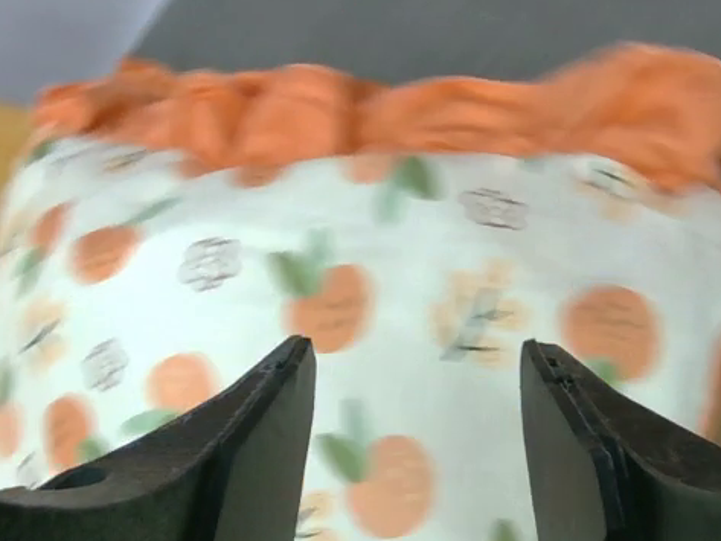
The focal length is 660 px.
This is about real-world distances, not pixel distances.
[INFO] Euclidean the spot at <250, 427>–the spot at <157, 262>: 247 millimeters
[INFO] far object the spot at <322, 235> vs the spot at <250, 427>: The spot at <322, 235>
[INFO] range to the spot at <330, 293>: 284 millimeters
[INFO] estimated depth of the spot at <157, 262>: 335 millimeters
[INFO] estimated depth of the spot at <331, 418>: 269 millimeters
